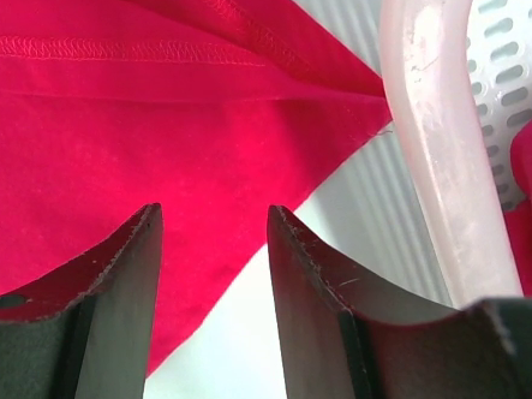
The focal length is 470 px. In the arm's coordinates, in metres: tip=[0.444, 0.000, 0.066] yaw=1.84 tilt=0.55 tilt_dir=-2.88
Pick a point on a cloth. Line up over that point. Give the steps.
Cloth: pixel (59, 58)
Going straight down, the gripper lands at: (214, 162)
Gap right in the picture ≈ -0.056 m
Gap up in the picture ≈ 0.044 m
Picture right, in the arm's axes = (cos(yaw), sin(yaw)) = (cos(1.84), sin(1.84)) = (-0.266, 0.964)
Picture up, in the arm's axes = (-sin(yaw), cos(yaw)) = (-0.964, -0.266)
Move = gap right × picture right + gap up × picture up = -0.056 × (-0.266, 0.964) + 0.044 × (-0.964, -0.266) = (-0.028, -0.066) m
Target = tip + move = (0.444, 0.000) + (-0.028, -0.066) = (0.416, -0.066) m
Distance to move = √((-0.028)² + (-0.066)²) = 0.072 m
Lined up before the move (within 0.02 m)? 0.072 ≥ 0.02, so no
